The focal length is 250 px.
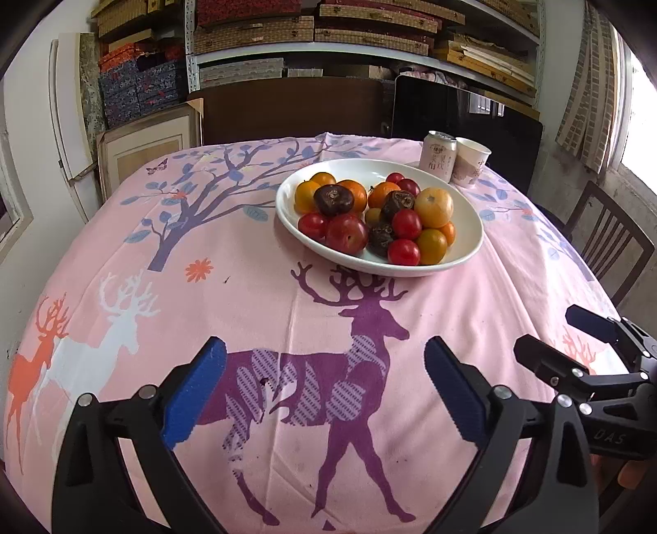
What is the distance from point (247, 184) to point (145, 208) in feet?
0.589

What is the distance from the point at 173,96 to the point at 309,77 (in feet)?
2.237

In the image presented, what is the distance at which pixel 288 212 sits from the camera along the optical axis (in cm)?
28.4

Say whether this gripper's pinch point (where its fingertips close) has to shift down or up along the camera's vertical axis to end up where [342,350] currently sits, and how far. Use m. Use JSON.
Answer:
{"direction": "down", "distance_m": 0.026}

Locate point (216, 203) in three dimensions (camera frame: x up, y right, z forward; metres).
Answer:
(0.098, -0.157, 0.334)

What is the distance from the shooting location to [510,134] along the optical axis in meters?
0.928

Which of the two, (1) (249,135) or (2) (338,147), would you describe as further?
(1) (249,135)

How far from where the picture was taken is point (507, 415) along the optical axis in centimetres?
5.0

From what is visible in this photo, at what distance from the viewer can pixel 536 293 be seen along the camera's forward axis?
0.734 feet

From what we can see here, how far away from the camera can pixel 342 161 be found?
1.214 ft

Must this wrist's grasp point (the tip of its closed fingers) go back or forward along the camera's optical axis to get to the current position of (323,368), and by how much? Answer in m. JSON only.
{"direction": "forward", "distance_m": 0.047}

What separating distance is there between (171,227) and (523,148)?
1616mm

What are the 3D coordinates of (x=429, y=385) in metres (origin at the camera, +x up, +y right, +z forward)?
(-0.087, 0.079, 0.166)

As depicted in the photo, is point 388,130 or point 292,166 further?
point 388,130

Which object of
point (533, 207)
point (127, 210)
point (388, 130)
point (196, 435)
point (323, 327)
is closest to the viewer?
point (196, 435)

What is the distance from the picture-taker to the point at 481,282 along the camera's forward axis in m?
0.242

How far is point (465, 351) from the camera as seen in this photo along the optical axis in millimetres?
184

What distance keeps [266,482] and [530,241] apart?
431 millimetres

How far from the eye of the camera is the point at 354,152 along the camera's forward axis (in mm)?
481

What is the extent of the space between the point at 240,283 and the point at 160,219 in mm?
197

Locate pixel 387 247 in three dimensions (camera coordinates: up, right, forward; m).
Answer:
(0.023, 0.061, 0.239)

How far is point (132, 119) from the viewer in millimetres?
835

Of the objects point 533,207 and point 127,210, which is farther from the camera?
point 533,207

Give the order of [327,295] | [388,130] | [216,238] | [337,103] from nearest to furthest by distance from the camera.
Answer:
[327,295] < [216,238] < [337,103] < [388,130]

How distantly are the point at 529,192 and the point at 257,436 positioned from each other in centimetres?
178.4

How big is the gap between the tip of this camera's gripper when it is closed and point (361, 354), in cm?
6.8

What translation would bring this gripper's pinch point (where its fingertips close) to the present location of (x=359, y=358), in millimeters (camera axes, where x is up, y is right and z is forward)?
(-31, 27, 52)
